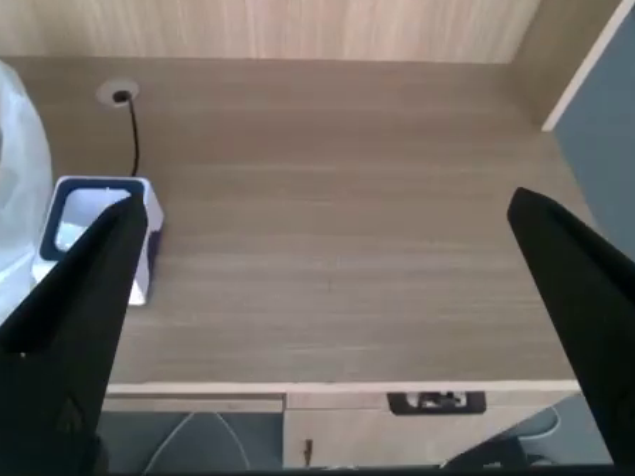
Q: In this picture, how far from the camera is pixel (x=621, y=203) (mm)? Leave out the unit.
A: 1547
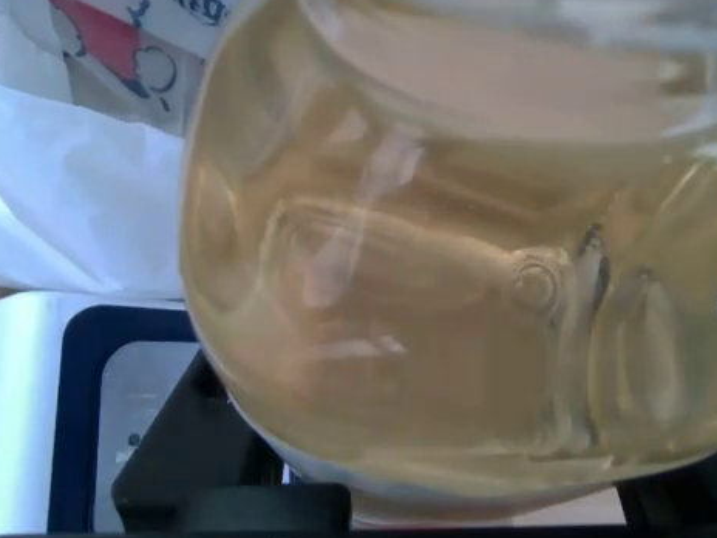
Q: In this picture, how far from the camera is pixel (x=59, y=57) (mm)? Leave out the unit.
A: 224
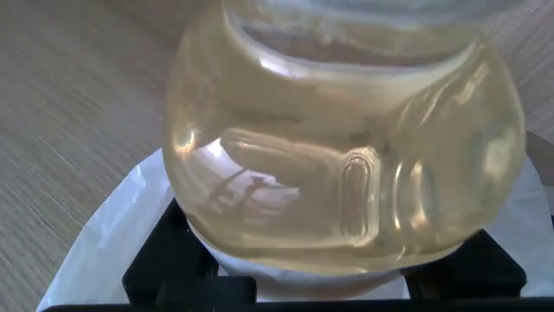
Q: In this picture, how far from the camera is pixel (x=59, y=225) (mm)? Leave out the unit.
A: 196
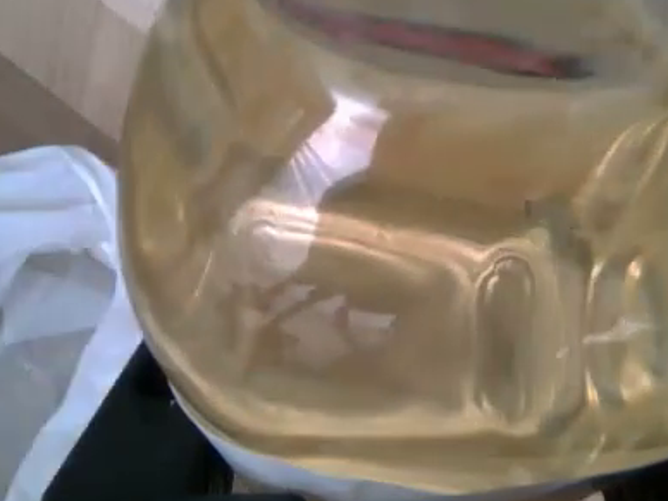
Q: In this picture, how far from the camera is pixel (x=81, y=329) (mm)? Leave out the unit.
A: 329
